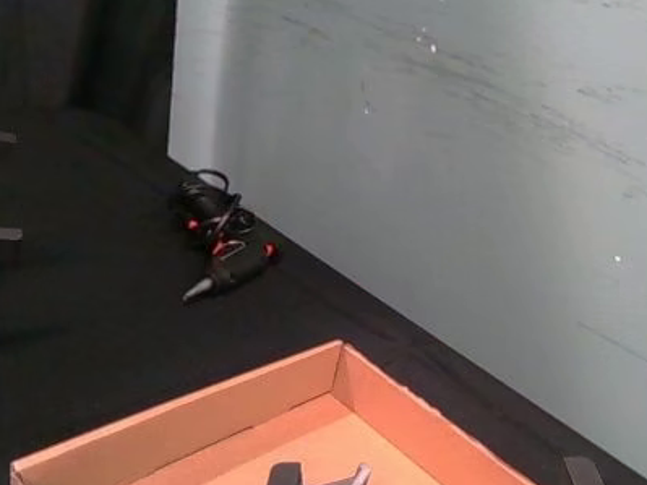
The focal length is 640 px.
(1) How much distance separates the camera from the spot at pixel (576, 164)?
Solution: 68 centimetres
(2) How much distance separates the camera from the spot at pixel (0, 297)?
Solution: 45 centimetres
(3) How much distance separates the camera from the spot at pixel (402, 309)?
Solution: 90 centimetres
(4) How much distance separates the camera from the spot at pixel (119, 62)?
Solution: 97 centimetres
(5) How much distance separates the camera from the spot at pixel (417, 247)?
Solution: 86 centimetres
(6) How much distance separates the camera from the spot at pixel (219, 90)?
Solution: 113 centimetres
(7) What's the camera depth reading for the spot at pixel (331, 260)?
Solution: 99 centimetres
